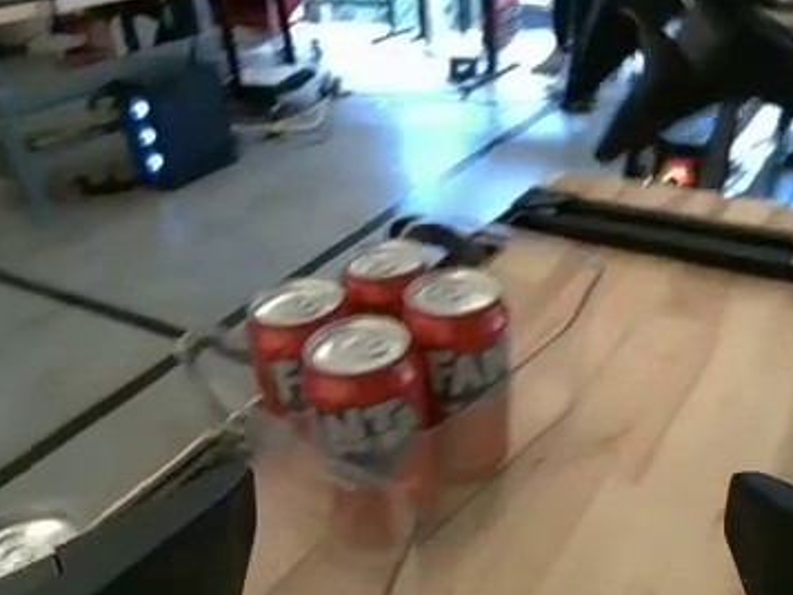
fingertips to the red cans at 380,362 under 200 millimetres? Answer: no
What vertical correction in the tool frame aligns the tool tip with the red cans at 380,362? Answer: down by 62 millimetres
